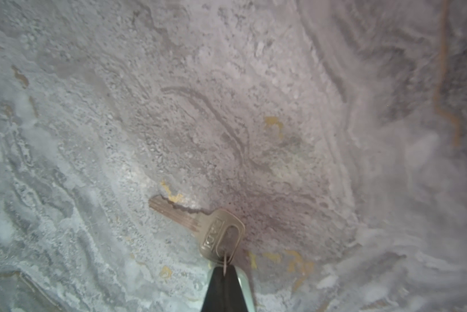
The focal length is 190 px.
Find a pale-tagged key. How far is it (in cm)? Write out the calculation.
Location: (211, 227)
Edges: (148, 200), (237, 245)
Size in the image = sqrt((237 - 148)^2 + (245 - 200)^2) = 100 px
Real size: about 5.5 cm
Depth = focal length * real size / size in the image = 190 * 5.5 / 100 = 10.4 cm
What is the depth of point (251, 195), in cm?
9.9
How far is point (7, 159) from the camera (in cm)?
11.3
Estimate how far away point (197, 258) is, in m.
0.111
